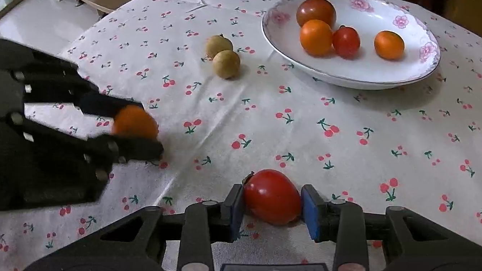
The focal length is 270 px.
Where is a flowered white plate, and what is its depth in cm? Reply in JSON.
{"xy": [368, 14], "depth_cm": 29.8}
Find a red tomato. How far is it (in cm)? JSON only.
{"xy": [272, 197], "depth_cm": 13.2}
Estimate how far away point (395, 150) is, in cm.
19.1
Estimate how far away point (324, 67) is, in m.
0.25
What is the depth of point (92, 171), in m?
0.12
